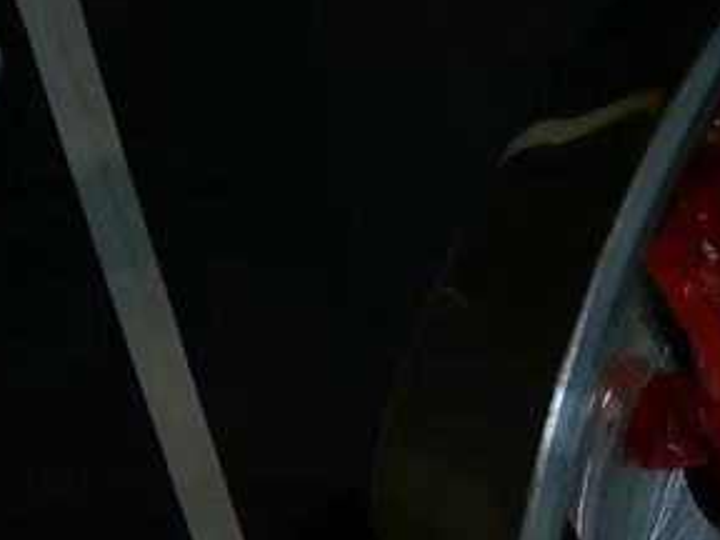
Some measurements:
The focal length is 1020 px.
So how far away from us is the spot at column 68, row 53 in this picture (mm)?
650 millimetres from the camera.

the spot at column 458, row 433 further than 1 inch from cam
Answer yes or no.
Yes

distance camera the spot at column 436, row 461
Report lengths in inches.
Somewhere near 2.9 inches.

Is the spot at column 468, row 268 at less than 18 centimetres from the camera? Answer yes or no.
Yes

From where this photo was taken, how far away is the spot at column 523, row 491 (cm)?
Around 6.6 centimetres.

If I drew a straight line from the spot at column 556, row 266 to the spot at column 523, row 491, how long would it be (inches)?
I'd say 0.6 inches.

